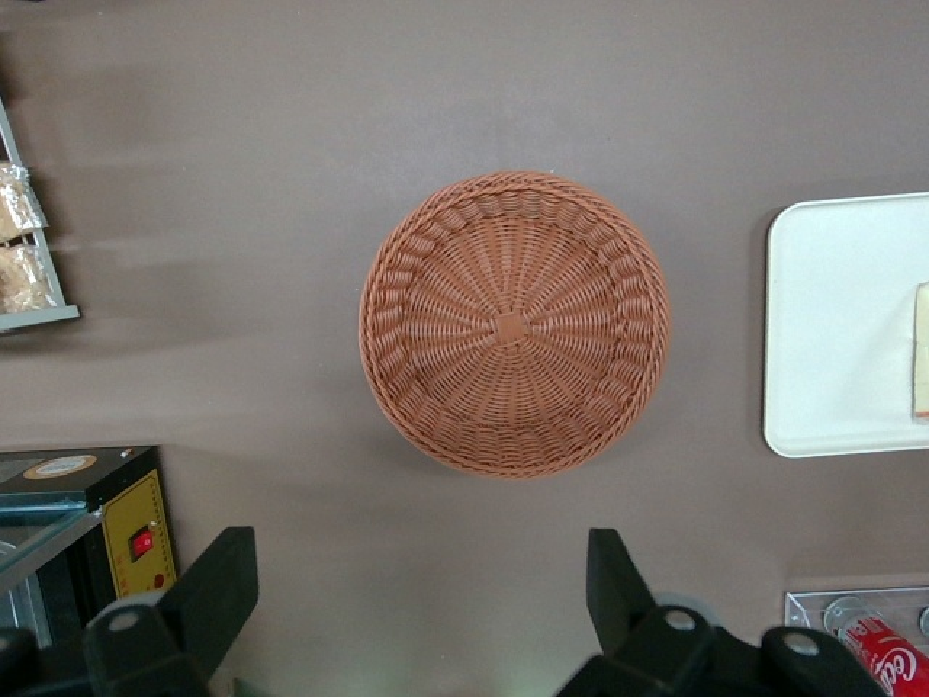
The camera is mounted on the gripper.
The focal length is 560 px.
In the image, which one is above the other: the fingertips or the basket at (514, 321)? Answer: The basket at (514, 321) appears above the fingertips in the image.
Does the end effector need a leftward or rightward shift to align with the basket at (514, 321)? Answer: Right, no doubt.
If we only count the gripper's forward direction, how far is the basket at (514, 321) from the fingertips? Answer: About 41.7 centimeters.
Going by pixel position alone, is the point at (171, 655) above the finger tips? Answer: No.
